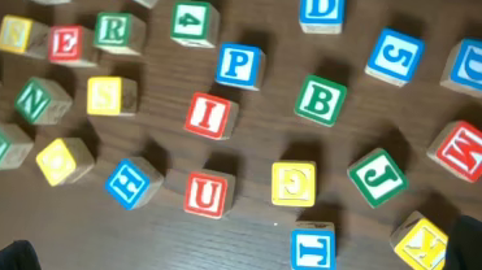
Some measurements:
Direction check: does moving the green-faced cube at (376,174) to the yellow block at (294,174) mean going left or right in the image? Left.
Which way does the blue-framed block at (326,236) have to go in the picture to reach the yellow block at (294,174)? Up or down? Up.
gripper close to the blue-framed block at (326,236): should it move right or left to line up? Right.
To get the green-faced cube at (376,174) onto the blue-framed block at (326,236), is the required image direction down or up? Down.
